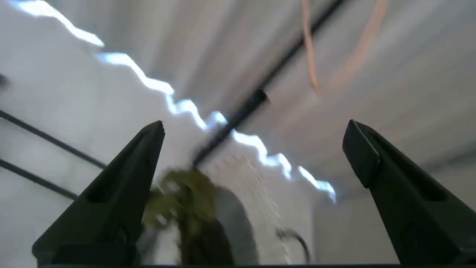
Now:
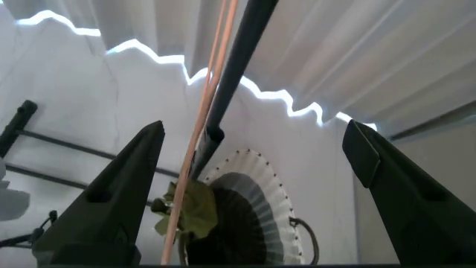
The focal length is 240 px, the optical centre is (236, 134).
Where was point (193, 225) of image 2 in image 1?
[198, 206]
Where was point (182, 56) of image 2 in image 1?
[169, 86]
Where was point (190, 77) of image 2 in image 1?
[174, 105]
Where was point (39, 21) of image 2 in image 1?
[36, 14]
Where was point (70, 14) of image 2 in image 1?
[75, 17]
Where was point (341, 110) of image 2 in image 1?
[303, 166]
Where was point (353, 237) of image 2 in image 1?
out of view
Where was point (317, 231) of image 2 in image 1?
out of view
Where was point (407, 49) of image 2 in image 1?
[364, 115]
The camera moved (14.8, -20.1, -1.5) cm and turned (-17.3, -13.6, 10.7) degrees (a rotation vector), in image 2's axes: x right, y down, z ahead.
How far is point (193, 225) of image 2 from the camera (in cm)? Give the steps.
Same point in image 1: (198, 206)
Lens distortion: small
Corrected for the turn = (198, 206) rotated by (17.3, 13.6, -10.7) degrees = (263, 132)
Parallax in y = 132 − 225 = -93 px
Pixels from centre = 132 − 134 = -2 px
Depth = (focal length × move down − pixels from centre × move ahead) / parallax = (240 × (-20.1) − (-2) × (-1.5)) / (-93) = (-4824 − 3) / (-93) = -4827 / (-93) = 51.9 cm
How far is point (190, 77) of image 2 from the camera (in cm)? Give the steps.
Same point in image 1: (174, 105)
Lens distortion: small
Corrected for the turn = (174, 105) rotated by (17.3, 13.6, -10.7) degrees = (218, 37)
Parallax in y = 37 − 77 = -40 px
Pixels from centre = 37 − 134 = -97 px
Depth = (focal length × move down − pixels from centre × move ahead) / parallax = (240 × (-20.1) − (-97) × (-1.5)) / (-40) = (-4824 − 145.5) / (-40) = -4969.5 / (-40) = 124.2 cm
